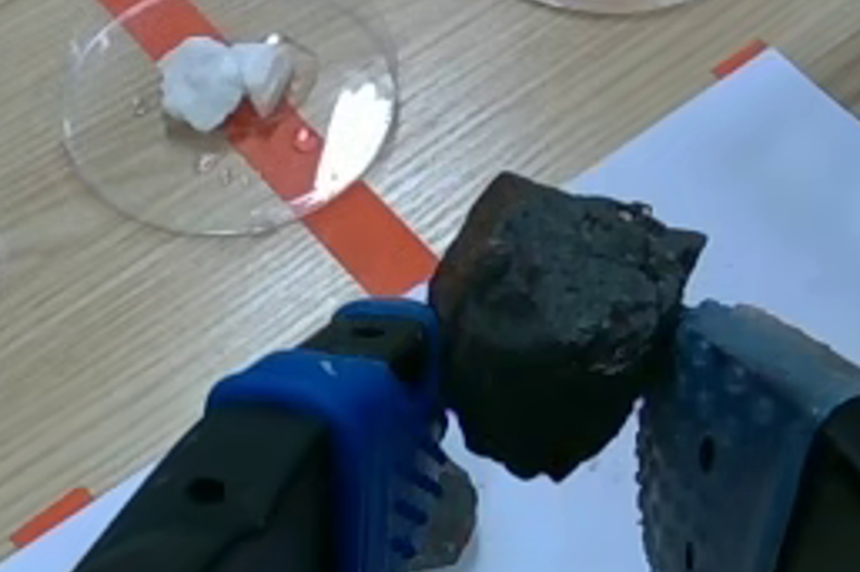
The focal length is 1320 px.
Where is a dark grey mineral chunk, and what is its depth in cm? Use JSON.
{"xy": [560, 286], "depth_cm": 11.9}
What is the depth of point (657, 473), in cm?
13.0
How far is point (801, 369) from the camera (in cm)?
10.8
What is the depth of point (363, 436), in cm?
10.9
